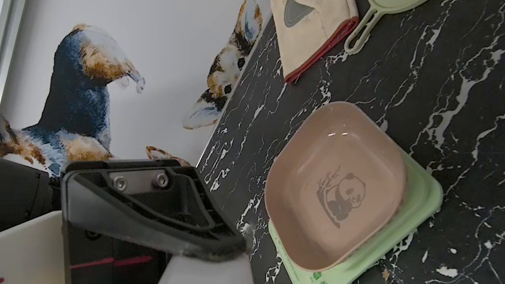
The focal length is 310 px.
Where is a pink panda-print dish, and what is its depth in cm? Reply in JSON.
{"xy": [309, 164], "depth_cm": 36.6}
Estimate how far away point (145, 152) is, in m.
0.734
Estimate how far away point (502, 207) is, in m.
0.248
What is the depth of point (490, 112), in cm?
27.0
